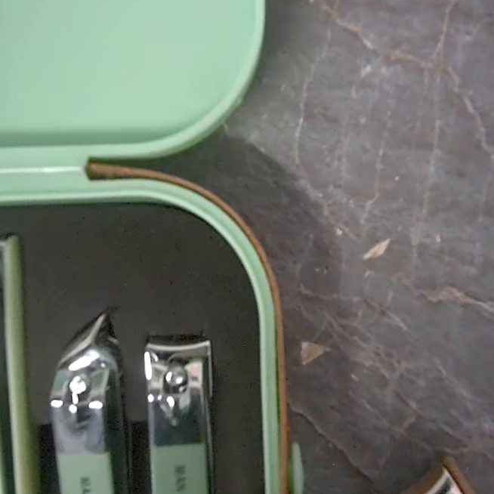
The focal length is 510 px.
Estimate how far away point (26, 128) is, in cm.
10.0
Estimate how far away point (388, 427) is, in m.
0.108
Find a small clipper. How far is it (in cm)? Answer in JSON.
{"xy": [177, 360], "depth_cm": 9.5}
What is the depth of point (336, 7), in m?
0.109
